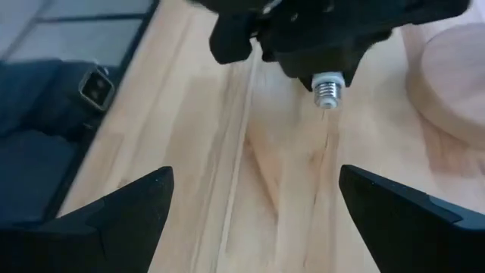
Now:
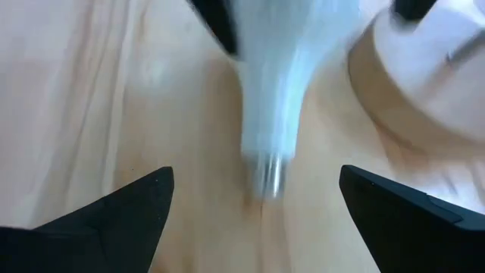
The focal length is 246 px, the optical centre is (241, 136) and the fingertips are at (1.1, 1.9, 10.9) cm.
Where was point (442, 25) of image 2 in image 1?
out of view
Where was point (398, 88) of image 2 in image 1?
[435, 96]
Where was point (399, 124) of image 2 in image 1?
[440, 120]
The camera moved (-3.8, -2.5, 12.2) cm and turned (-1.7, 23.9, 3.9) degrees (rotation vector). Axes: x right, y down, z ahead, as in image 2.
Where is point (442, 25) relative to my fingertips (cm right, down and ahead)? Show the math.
Match in image 1: out of view, so can't triangulate
Estimated depth ≈ 21.2 cm
Right of the camera ≈ 17.5 cm
Down from the camera ≈ -9.7 cm
From the fingertips = (right, down, depth) - fingertips = (17.5, -9.7, 21.2) - (1.1, 1.9, 10.9) = (16.4, -11.6, 10.3) cm
Would the fingertips close on that exact spot? no
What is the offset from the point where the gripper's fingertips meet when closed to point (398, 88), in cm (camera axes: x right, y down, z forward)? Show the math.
Match in image 1: (435, 96)
Lens distortion: small
With the camera's turn undone = (435, 96) rotated by (1.7, -23.9, -3.9) degrees = (302, 89)
Parallax in x = 302 - 398 = -96 px
Pixels from centre = 302 - 241 = 61 px
Depth = (focal length × move right - pixels from centre × move ahead) / parallax = (246 × (-3.8) - 61 × 12.2) / (-96) = (-934.8 - 744.2) / (-96) = -1679 / (-96) = 17.5 cm
Right of the camera ≈ 11.3 cm
Down from the camera ≈ -3.5 cm
From the fingertips = (right, down, depth) - fingertips = (11.3, -3.5, 17.5) - (1.1, 1.9, 10.9) = (10.2, -5.4, 6.6) cm
Would the fingertips close on that exact spot? no
